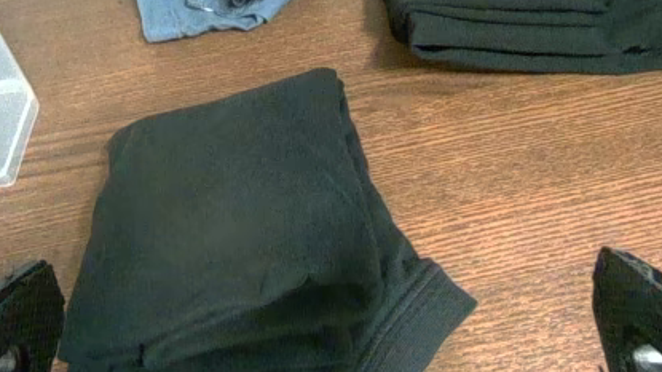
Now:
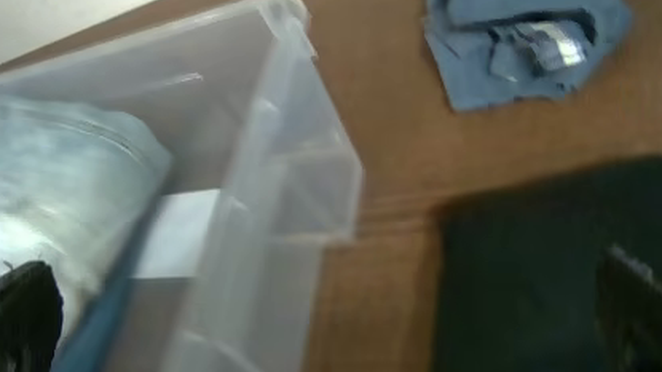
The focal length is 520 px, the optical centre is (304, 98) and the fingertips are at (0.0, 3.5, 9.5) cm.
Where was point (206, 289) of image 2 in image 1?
out of view
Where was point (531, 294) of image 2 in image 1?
[189, 202]
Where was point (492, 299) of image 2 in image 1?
[148, 214]
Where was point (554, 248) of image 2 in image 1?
[218, 156]
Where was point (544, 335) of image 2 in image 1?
[195, 240]
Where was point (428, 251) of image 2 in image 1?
[98, 184]
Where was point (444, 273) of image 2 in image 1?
[100, 197]
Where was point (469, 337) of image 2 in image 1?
[118, 257]
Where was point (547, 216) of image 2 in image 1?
[218, 127]
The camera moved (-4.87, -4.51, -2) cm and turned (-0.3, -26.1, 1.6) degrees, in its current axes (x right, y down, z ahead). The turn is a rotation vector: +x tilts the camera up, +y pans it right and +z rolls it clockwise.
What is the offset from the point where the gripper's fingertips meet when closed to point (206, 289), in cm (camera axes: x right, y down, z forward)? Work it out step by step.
In image 1: out of view, so can't triangulate
Depth by eye ≈ 19.1 cm
Right of the camera = (x − centre x) × depth / focal length = (206 − 304) × 19.1 / 520 = -3.6 cm
Down from the camera = (y − centre y) × depth / focal length = (289 − 98) × 19.1 / 520 = 7.0 cm
From the fingertips = (right, down, depth) − fingertips = (-3.6, 7.0, 19.1) − (0.0, 3.5, 9.5) = (-3.6, 3.5, 9.6) cm
If I closed now, would that point be between the fingertips? no
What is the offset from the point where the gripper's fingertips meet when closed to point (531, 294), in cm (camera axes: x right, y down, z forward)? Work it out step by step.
In image 1: (189, 202)
Lens distortion: small
Without the rotation = (189, 202) rotated by (0.3, 26.1, -1.6) degrees = (433, 200)
Shift in x = 433 − 531 = -98 px
Pixels from centre = 433 − 304 = 129 px
Depth = (focal length × move right − pixels from centre × move ahead) / shift = (520 × (-4.87) − 129 × (-2)) / (-98) = (-2532.4 − (-258)) / (-98) = -2274.4 / (-98) = 23.2 cm
Right of the camera = (x − centre x) × depth / focal length = (531 − 304) × 23.2 / 520 = 10.1 cm
Down from the camera = (y − centre y) × depth / focal length = (294 − 98) × 23.2 / 520 = 8.7 cm
From the fingertips = (right, down, depth) − fingertips = (10.1, 8.7, 23.2) − (0.0, 3.5, 9.5) = (10.1, 5.2, 13.7) cm
If I closed now, would that point be between the fingertips? no
